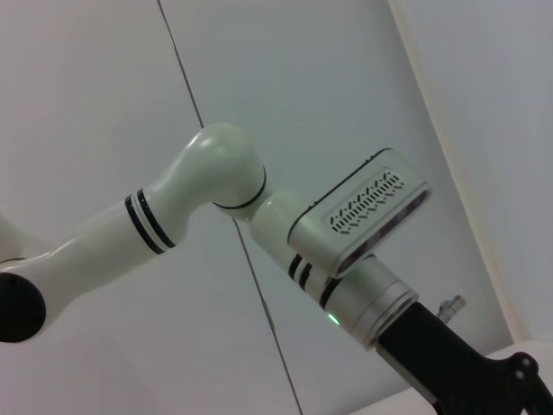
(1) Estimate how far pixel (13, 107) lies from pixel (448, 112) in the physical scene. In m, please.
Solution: 0.654 m
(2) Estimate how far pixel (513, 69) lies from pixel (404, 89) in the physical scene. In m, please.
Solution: 0.192 m
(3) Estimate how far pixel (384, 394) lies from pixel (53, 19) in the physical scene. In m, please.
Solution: 0.754 m
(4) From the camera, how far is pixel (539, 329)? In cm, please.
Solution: 88.4 cm
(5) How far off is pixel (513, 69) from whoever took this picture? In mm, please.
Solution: 760 mm
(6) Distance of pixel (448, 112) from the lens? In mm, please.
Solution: 884 mm
